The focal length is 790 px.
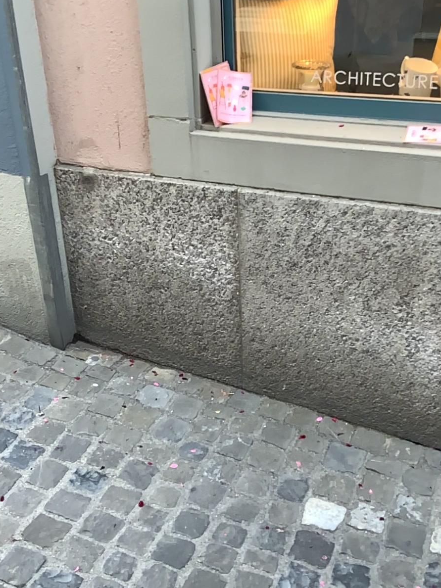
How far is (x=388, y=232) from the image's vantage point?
6.75ft

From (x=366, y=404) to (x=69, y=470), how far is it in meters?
0.87

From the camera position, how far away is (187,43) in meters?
2.08

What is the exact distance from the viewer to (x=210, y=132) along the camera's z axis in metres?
2.16

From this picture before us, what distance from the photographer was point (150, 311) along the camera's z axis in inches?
98.7

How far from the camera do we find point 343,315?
87.4 inches

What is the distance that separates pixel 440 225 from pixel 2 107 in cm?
129

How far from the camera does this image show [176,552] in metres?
1.92

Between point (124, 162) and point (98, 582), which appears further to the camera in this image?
point (124, 162)

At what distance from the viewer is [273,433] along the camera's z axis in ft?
7.57

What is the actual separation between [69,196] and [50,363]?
21.5 inches

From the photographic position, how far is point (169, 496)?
209 cm

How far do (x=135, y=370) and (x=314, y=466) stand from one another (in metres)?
0.68

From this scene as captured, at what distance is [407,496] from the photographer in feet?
6.92

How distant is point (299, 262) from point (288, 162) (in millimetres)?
286

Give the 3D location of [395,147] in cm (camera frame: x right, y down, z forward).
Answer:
(44, -37, 199)

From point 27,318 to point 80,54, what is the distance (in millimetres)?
906

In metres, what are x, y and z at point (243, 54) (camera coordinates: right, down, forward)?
(0.07, -0.69, 2.26)

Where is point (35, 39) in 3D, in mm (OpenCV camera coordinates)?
(-523, -718, 2222)
